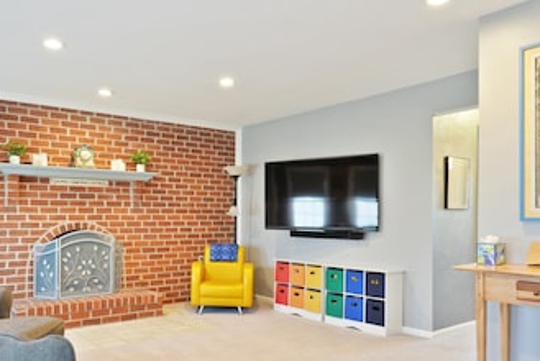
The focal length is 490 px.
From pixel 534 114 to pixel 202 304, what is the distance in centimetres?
382

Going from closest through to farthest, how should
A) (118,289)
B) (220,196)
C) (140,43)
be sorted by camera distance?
1. (140,43)
2. (118,289)
3. (220,196)

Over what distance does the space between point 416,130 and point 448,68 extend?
0.73 metres

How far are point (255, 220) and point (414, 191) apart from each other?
2394mm

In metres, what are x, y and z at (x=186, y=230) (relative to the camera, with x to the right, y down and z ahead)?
(-1.10, 0.66, 6.23)

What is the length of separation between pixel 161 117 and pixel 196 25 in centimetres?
289

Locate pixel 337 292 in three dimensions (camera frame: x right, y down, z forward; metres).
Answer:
(0.68, 1.18, 5.11)

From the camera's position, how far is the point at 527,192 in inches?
120

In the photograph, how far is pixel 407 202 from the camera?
4969 mm

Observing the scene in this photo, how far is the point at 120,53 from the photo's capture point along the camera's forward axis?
3745mm

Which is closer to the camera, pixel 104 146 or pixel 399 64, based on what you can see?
pixel 399 64

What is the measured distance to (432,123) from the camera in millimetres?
4798

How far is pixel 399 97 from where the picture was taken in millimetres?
5063

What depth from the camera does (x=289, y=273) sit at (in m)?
5.63

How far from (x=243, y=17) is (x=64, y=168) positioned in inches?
111

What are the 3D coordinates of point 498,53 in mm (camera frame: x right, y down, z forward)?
(1375, -760, 3270)

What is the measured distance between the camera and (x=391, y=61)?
4.15 meters

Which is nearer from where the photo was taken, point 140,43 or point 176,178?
point 140,43

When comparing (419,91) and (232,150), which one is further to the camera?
(232,150)

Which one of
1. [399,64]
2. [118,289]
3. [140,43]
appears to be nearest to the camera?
[140,43]

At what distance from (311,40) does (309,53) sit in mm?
278

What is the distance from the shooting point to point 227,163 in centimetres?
678

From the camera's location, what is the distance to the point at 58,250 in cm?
494
